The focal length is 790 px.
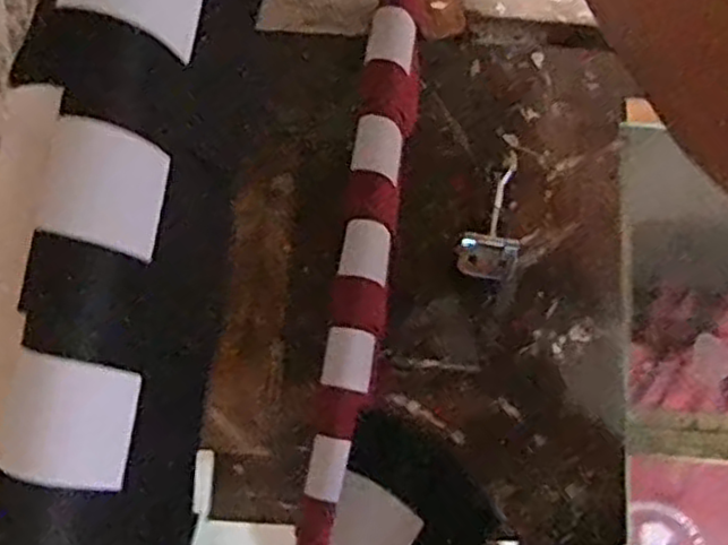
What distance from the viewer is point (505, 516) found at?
798 mm

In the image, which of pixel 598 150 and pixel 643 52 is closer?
pixel 643 52

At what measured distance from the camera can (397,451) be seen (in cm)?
82.0

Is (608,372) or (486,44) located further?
(486,44)

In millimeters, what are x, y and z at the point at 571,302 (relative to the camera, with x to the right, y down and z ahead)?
(225, 33, 857)

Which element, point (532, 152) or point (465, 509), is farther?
point (532, 152)

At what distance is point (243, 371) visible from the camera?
85.9cm

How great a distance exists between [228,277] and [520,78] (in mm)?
410

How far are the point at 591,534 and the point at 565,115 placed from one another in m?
0.461

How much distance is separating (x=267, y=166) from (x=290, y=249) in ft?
0.317

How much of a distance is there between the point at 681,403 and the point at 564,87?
381mm

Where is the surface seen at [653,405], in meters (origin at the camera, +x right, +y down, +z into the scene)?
(0.306, 0.141, 0.833)

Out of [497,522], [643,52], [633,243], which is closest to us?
[643,52]

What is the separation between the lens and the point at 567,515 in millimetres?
788

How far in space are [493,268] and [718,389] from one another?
26.8 cm

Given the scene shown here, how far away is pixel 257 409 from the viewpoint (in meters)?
0.853

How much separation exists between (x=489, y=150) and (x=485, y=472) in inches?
13.97

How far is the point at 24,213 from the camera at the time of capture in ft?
2.312

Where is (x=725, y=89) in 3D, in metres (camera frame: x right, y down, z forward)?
(0.184, -0.093, 0.402)

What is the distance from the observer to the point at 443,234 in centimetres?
85.0

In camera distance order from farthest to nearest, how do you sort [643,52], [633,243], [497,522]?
[633,243], [497,522], [643,52]

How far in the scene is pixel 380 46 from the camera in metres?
0.720

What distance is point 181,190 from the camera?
2.815ft
